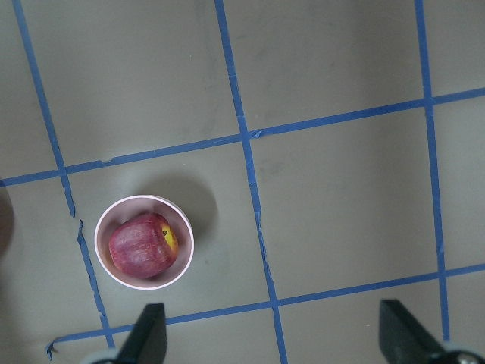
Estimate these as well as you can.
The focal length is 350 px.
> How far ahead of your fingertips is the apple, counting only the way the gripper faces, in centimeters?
26.0
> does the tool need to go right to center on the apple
No
